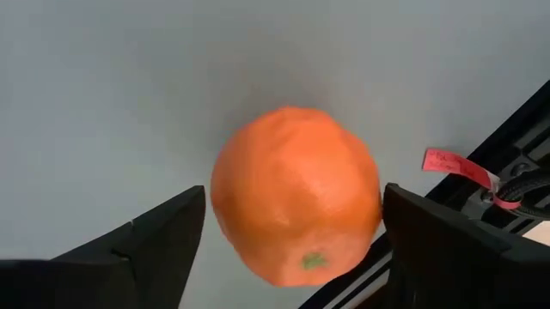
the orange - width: 2.3 inches.
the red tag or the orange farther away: The red tag.
